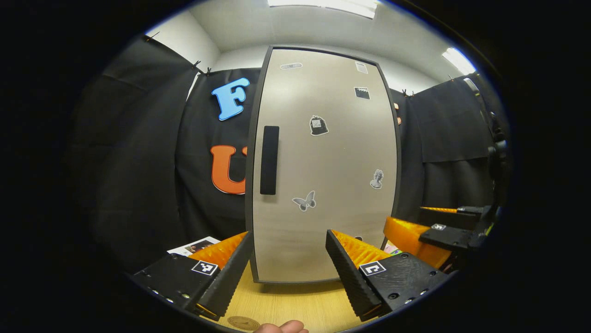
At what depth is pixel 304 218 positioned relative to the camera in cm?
28.9

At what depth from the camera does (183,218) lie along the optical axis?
2.218 feet

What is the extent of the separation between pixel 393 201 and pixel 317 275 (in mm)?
295

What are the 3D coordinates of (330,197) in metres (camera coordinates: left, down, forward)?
(-0.075, 0.068, 0.293)

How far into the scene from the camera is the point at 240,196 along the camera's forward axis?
28.46 inches

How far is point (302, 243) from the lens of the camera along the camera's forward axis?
289 millimetres

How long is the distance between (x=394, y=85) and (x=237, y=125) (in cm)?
131.9

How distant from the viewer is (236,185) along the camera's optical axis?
2.381ft

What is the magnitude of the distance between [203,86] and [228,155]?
0.647 m

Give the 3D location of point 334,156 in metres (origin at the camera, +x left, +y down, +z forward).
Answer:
(-0.084, -0.029, 0.294)

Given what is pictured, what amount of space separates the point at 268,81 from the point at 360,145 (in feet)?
0.893

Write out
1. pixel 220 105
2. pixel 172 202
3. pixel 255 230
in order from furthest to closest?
1. pixel 220 105
2. pixel 172 202
3. pixel 255 230

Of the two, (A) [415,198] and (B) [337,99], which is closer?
(B) [337,99]

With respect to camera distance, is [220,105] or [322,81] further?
[220,105]

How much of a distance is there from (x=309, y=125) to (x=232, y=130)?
2.010 feet

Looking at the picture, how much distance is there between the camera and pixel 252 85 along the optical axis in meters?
0.786

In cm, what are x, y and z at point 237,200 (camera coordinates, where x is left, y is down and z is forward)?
(29.5, 19.2, 72.0)

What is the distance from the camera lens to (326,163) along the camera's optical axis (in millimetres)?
293

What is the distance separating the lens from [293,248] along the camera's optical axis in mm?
288

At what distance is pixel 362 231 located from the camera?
0.296 m

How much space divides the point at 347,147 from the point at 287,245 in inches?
10.90

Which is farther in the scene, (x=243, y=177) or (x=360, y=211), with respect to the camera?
(x=243, y=177)

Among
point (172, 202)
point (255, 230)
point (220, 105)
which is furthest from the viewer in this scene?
point (220, 105)
